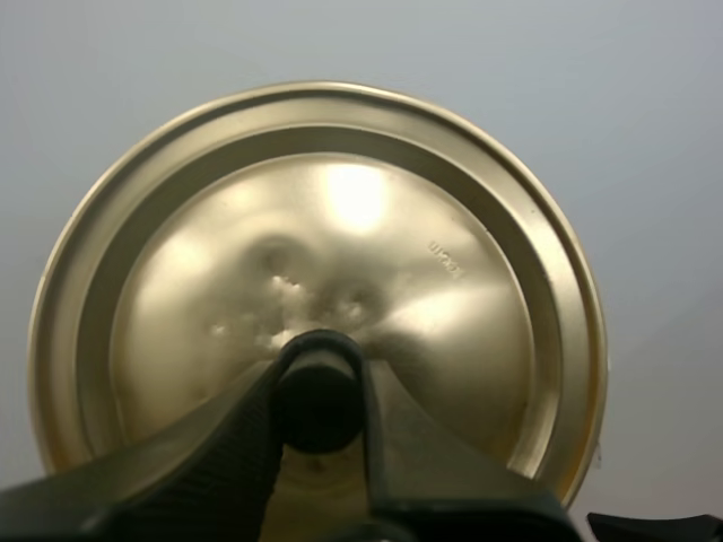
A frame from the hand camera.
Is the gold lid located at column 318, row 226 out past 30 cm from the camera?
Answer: no
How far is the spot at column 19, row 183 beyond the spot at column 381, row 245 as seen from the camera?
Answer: approximately 17.7 cm
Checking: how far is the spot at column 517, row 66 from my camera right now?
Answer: approximately 34.0 cm
